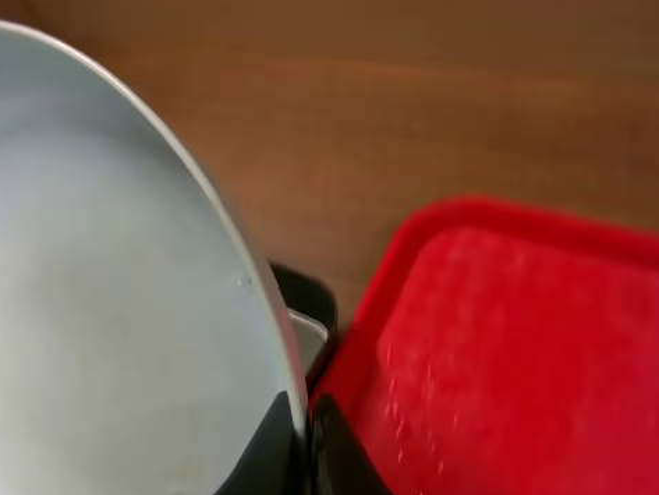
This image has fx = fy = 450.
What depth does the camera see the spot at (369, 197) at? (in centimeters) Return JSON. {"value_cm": 33.3}
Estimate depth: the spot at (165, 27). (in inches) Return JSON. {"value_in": 20.4}
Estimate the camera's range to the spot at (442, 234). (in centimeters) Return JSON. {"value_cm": 29.4}
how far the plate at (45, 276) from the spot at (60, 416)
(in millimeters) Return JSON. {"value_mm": 39}
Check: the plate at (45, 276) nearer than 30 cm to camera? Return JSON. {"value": true}
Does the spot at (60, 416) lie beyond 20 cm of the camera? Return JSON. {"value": false}
